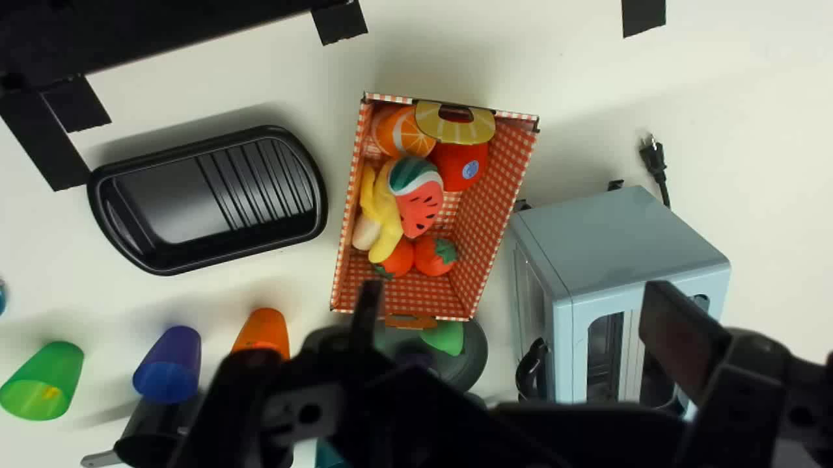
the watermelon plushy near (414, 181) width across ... 50 mm
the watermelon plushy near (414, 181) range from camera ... 439 mm
